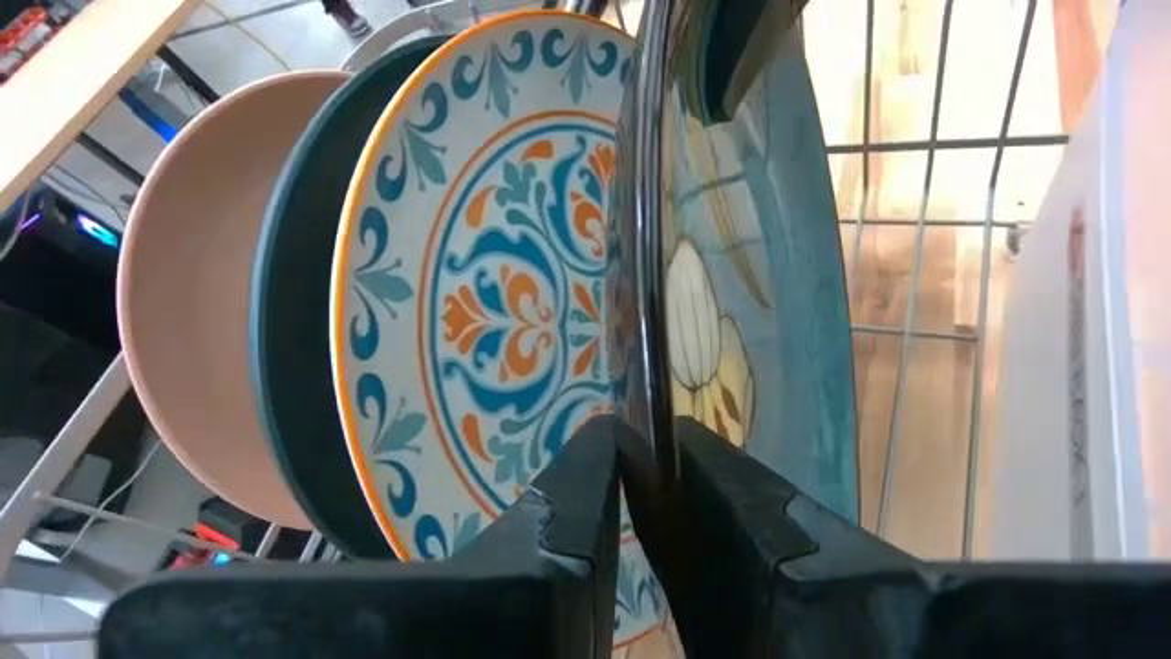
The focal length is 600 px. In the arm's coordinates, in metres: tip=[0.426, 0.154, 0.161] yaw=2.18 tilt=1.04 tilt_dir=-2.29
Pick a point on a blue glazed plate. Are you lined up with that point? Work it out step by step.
Blue glazed plate: pixel (769, 330)
Going straight down, the gripper lands at: (645, 438)
Error right in the picture ≈ 0.024 m
Error up in the picture ≈ 0.057 m
Picture right, in the arm's axes = (cos(yaw), sin(yaw)) = (cos(2.18), sin(2.18)) = (-0.572, 0.820)
Picture up, in the arm's axes = (-sin(yaw), cos(yaw)) = (-0.820, -0.572)
Move = error right × picture right + error up × picture up = 0.024 × (-0.572, 0.820) + 0.057 × (-0.820, -0.572) = (-0.060, -0.013) m
New position = tip + move = (0.426, 0.154) + (-0.060, -0.013) = (0.366, 0.141) m
Distance to move = √((-0.060)² + (-0.013)²) = 0.061 m
Lined up (within 0.02 m)? 0.061 ≥ 0.02, so no
